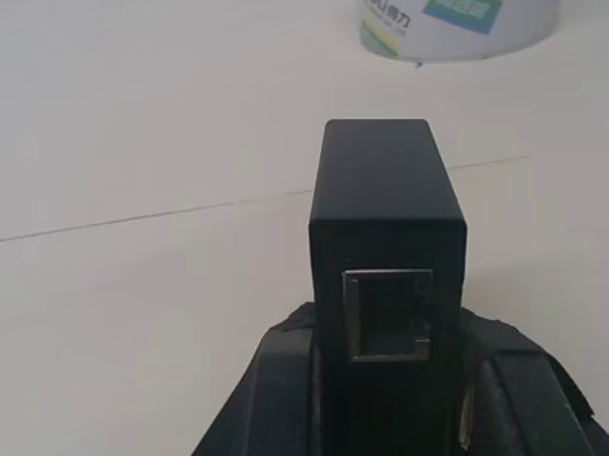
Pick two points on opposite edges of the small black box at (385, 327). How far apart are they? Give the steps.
Physical size ~ 1.9 cm
Endpoints: (317, 327), (458, 327)
Apparent size = 458 - 317 = 141 px
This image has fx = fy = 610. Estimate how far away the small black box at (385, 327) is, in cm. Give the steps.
Distance from the camera = focal length * physical size / apparent size = 610 * 1.9 / 141 = 8.2 cm
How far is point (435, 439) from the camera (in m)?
0.087
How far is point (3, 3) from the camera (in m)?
0.466
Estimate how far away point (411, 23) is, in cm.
26.8
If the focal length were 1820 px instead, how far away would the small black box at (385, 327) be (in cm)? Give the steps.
Distance from the camera = focal length * physical size / apparent size = 1820 * 1.9 / 141 = 24.5 cm
